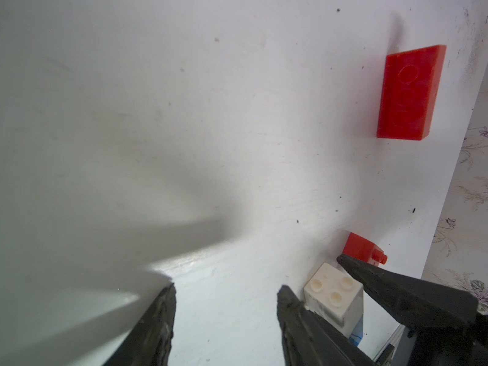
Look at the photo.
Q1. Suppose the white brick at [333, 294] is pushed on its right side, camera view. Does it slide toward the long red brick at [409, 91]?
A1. no

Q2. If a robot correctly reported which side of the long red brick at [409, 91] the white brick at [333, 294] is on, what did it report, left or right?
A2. left

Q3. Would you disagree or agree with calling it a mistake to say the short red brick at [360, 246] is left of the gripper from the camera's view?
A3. agree

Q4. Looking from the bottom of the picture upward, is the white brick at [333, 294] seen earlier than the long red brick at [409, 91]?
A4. yes

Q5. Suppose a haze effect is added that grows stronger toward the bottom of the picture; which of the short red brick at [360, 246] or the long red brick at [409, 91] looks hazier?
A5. the short red brick

